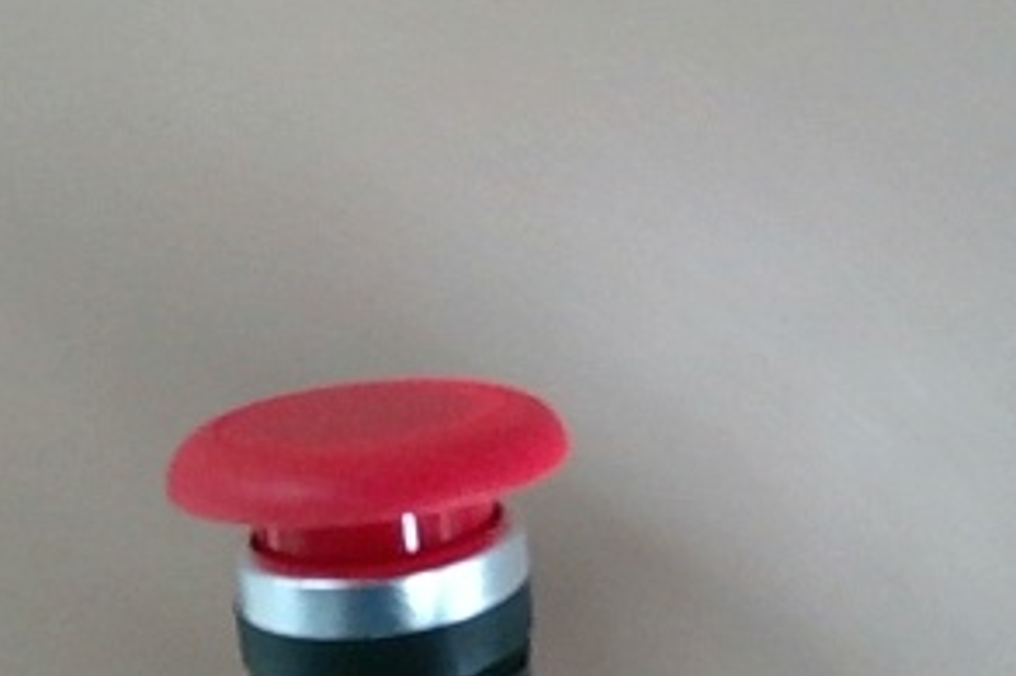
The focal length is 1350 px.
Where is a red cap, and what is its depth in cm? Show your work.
Position in the image: (372, 452)
Edge pixels: (168, 491), (552, 469)
Size in pixels = √((552 − 168)² + (491 − 469)²) = 385 px
True size ≈ 4.0 cm
Depth = focal length × true size / size in pixels = 1350 × 4.0 / 385 = 14.0 cm
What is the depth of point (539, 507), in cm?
37.6
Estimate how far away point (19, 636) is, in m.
0.392
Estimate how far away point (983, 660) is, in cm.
36.4
